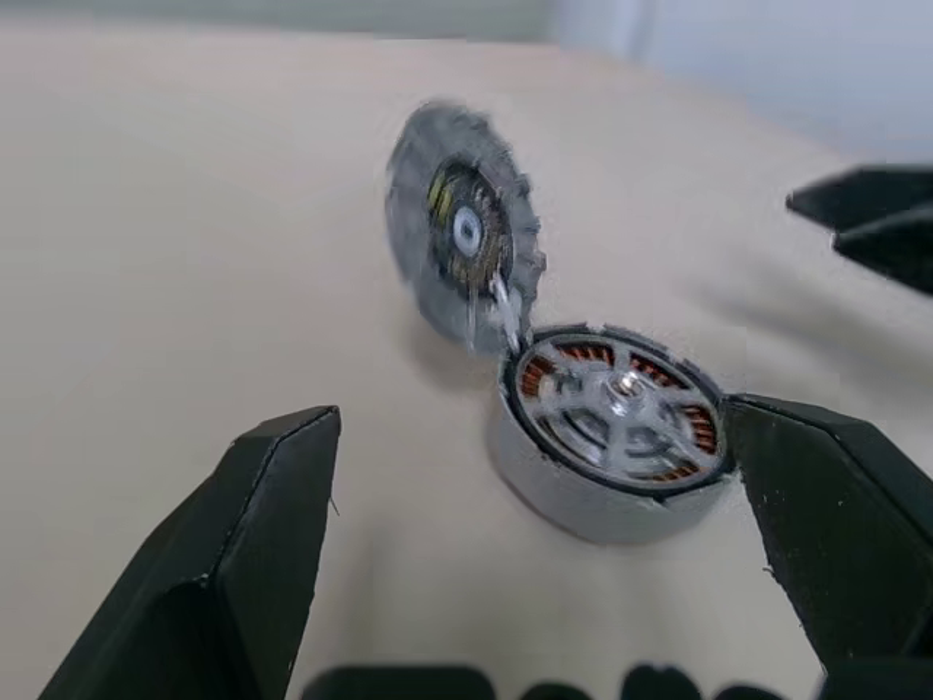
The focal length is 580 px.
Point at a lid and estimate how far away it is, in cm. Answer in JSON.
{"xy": [461, 219], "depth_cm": 20.8}
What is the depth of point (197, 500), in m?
0.068
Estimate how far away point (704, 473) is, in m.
0.174
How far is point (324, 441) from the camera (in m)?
0.096
